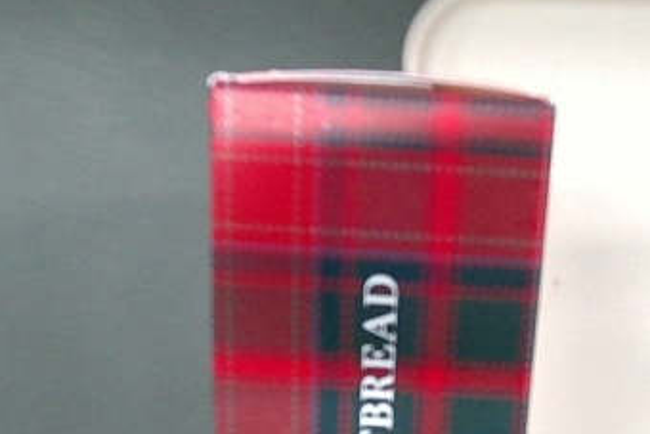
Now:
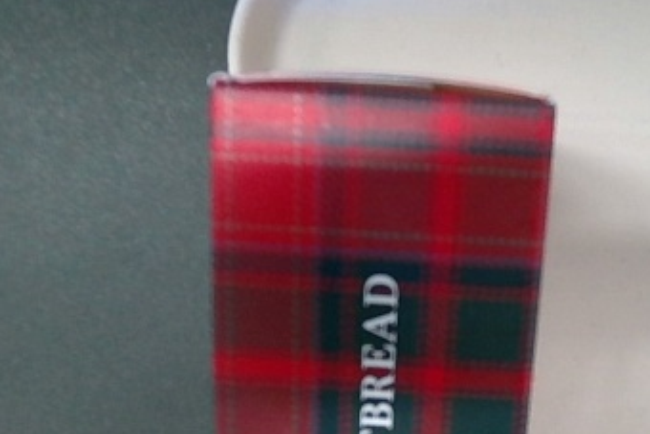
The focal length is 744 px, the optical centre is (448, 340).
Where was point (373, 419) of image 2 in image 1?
moved
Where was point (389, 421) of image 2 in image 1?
moved
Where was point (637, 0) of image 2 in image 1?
[640, 37]
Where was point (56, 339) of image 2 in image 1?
hidden
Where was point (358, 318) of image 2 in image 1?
moved
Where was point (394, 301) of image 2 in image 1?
moved
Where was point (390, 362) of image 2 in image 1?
moved
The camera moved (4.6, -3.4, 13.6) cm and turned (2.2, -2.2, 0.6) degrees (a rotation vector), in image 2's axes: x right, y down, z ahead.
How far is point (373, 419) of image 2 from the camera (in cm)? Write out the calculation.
Same point in image 1: it moved, so can't triangulate
Depth by eye ≈ 9.6 cm
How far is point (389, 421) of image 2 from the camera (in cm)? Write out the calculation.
Same point in image 1: it moved, so can't triangulate
Depth by eye ≈ 9.6 cm
